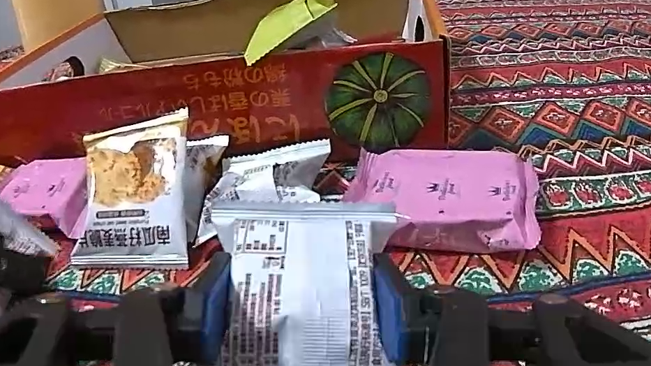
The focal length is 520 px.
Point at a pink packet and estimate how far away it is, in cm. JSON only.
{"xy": [465, 201], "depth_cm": 21.8}
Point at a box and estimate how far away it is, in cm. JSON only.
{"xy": [197, 44], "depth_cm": 52.0}
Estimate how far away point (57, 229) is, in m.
0.27
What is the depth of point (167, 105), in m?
0.30
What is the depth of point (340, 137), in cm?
29.5
